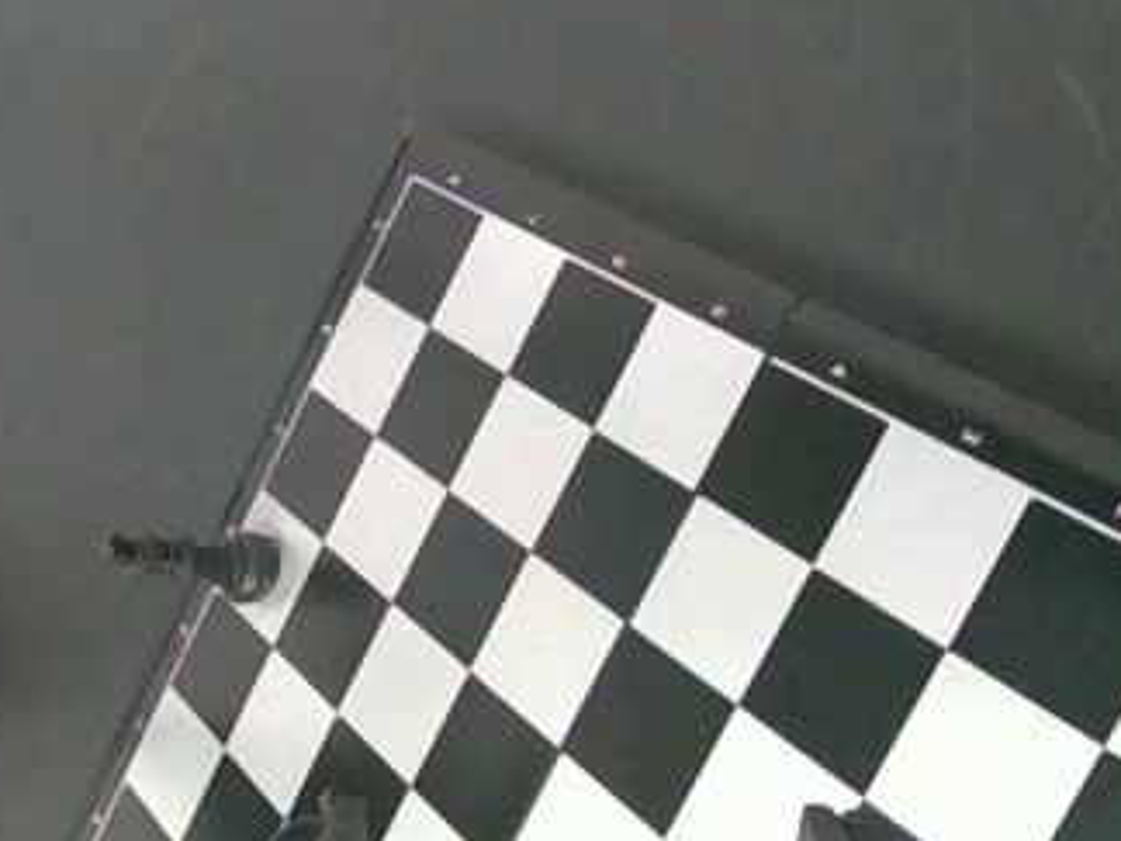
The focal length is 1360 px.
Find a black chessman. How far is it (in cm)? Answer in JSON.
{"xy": [237, 562], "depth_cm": 35.7}
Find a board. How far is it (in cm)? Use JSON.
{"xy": [669, 562], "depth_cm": 28.4}
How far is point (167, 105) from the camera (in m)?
0.48
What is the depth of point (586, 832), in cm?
28.3
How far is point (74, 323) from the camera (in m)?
0.49
